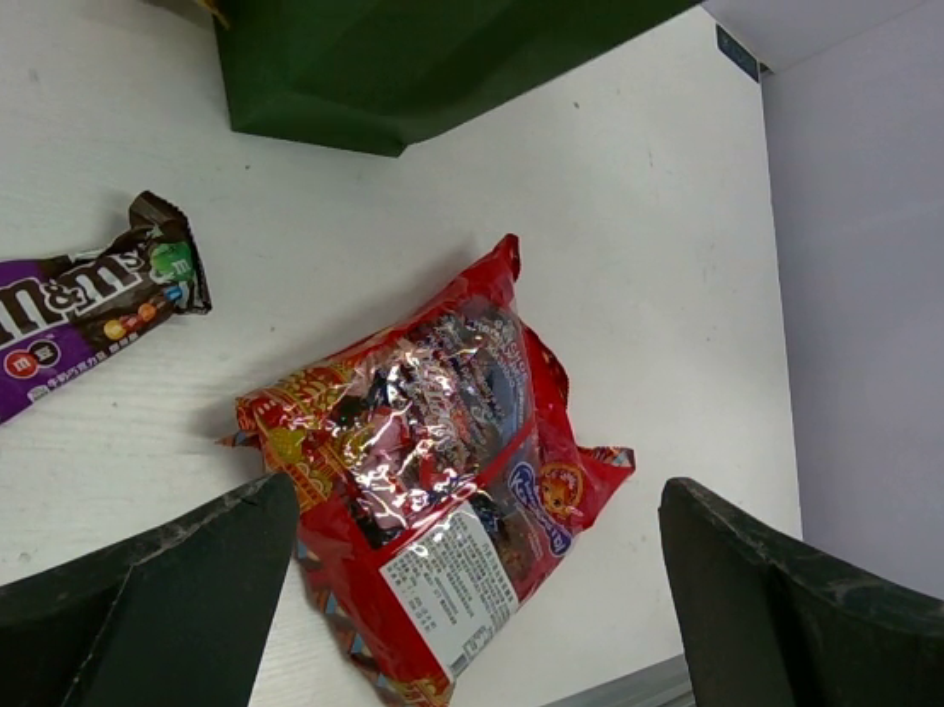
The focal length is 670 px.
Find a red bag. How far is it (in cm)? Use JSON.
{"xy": [448, 486], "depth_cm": 35.7}
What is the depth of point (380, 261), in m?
0.412
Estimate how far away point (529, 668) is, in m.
0.463
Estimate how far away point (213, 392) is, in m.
0.334
